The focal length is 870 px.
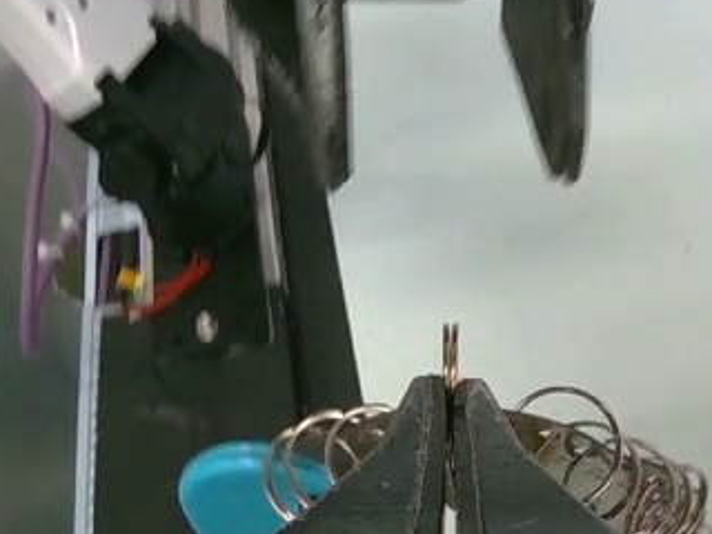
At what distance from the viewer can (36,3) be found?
45.2cm

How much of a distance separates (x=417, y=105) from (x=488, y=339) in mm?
205

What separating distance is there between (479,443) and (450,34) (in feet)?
1.979

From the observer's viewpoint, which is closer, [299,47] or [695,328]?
[299,47]

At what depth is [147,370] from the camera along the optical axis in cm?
54.7

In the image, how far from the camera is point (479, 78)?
2.093 ft

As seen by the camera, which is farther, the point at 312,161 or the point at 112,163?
the point at 312,161

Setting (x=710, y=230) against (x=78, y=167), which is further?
(x=78, y=167)

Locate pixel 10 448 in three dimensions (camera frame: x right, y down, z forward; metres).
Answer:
(-0.203, 0.107, 0.535)

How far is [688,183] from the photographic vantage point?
0.543m

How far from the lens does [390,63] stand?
66.8 cm

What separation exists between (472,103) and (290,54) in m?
0.461

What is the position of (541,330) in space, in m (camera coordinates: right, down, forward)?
(0.110, 0.037, 0.504)

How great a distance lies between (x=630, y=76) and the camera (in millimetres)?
608

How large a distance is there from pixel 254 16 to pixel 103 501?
379mm

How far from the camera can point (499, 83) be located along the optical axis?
0.631m

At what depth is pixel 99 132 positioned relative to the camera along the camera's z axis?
0.490 metres

